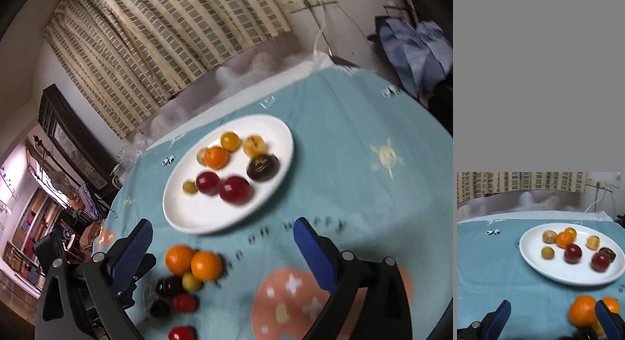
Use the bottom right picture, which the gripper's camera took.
Before the grasp: does the small yellow-green fruit at (547, 253) fit within a 1 cm grip aperture? Return a boolean. Answer: False
